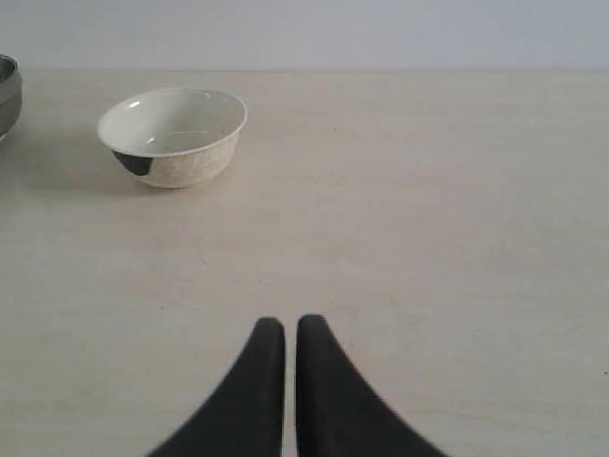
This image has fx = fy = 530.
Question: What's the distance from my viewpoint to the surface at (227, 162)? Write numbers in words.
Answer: eighteen inches

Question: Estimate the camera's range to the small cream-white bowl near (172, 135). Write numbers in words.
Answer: twenty inches

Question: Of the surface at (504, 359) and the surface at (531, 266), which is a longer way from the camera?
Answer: the surface at (531, 266)

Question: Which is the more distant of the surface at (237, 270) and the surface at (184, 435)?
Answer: the surface at (237, 270)

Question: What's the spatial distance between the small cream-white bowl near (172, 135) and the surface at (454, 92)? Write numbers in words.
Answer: twelve inches

